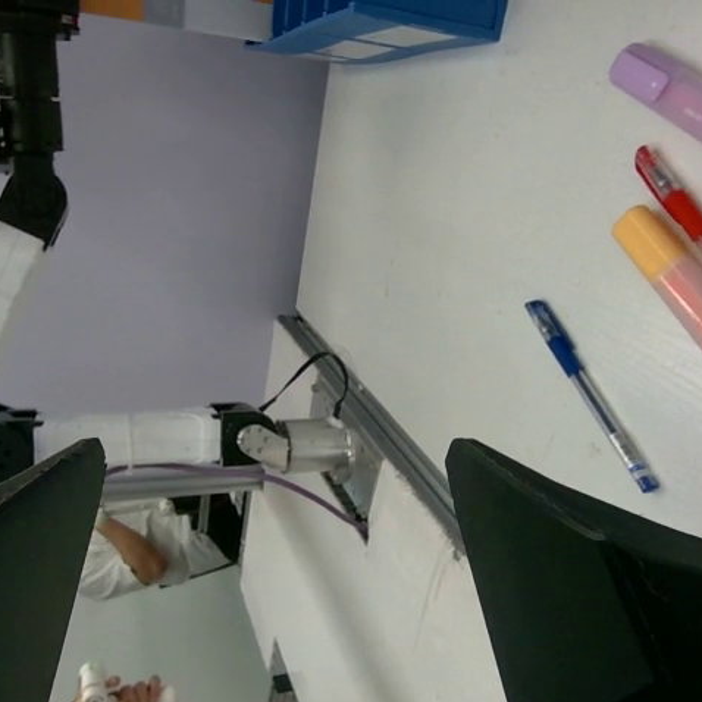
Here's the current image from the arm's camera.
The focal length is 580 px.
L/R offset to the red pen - 20.9cm to the right.
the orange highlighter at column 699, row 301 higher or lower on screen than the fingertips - Higher.
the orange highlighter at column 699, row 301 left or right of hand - Right.
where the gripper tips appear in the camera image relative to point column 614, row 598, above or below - Above.
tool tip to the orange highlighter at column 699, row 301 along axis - 12.7cm.
